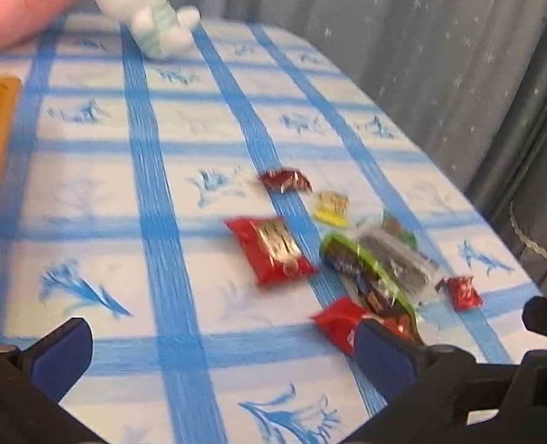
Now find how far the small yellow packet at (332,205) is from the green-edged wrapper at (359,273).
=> about 99 mm
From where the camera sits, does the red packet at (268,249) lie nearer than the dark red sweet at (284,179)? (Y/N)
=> Y
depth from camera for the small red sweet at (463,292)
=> about 343 mm
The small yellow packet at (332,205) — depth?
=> about 399 mm
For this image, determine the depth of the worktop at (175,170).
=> about 396 mm
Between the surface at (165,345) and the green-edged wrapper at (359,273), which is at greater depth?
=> the green-edged wrapper at (359,273)
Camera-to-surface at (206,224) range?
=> about 354 mm
